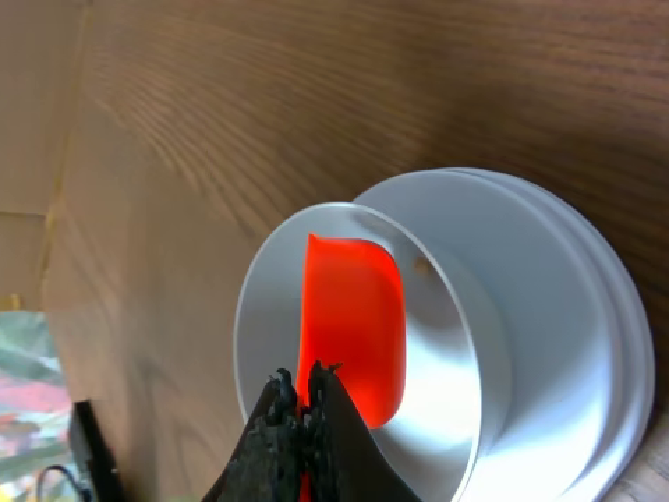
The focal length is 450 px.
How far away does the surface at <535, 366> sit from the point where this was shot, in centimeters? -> From the lens, the surface at <535, 366> is about 16cm away.
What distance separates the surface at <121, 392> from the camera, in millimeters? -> Seen from the camera, the surface at <121, 392> lies at a depth of 529mm.
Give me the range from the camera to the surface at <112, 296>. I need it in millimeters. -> The surface at <112, 296> appears at a camera distance of 562mm.
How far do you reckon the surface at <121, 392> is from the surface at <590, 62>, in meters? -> The direct distance between the surface at <121, 392> and the surface at <590, 62> works out to 0.55m.
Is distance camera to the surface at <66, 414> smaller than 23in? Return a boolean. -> False
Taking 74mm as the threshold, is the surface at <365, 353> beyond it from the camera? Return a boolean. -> True
